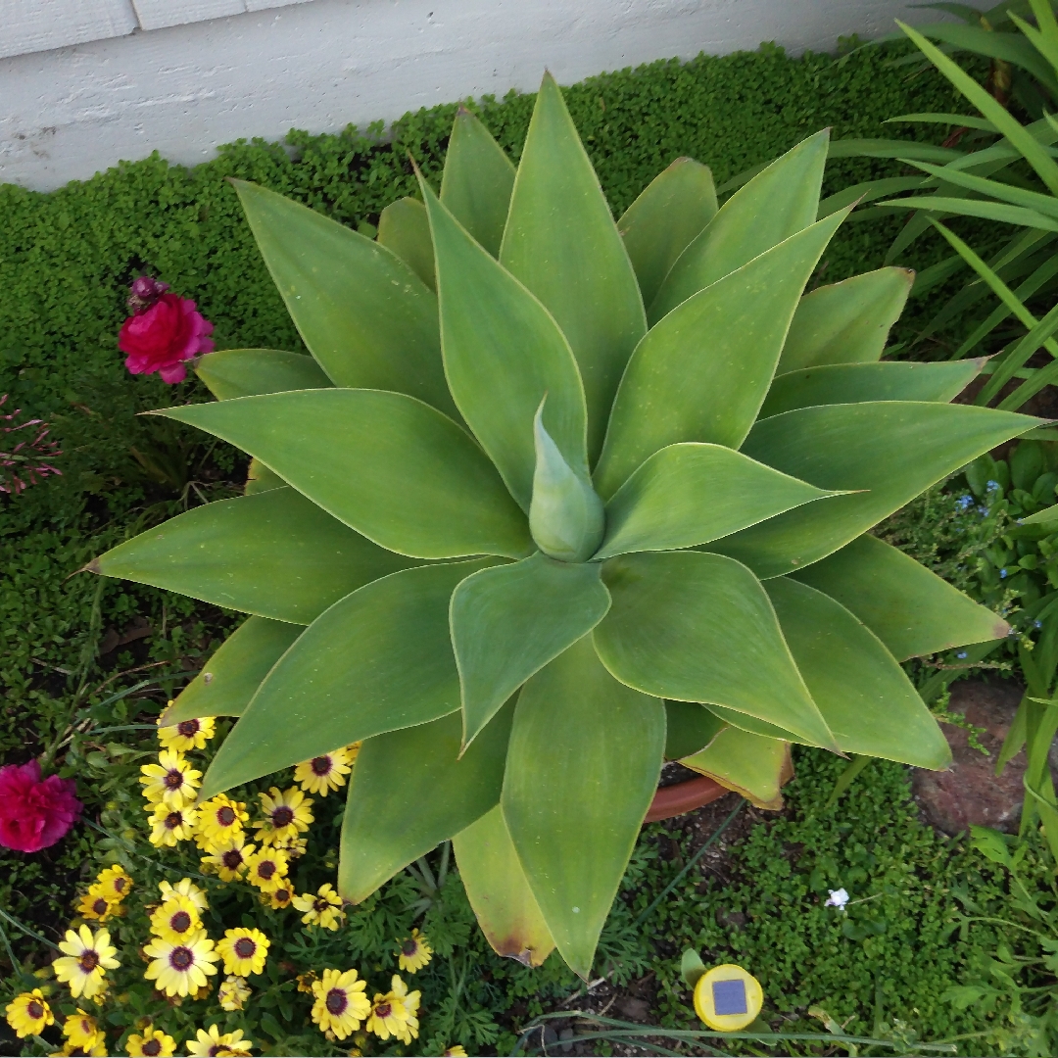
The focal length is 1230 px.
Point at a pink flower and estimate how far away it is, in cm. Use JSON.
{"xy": [164, 338], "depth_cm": 122.6}
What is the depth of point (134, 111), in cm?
154.6
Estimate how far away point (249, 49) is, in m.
1.49
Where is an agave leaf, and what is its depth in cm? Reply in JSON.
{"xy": [572, 255], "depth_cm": 91.8}
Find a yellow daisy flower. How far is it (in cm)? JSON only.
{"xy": [181, 963], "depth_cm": 110.0}
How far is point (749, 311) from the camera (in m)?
0.86
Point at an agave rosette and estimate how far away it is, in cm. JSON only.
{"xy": [563, 515], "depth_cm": 87.2}
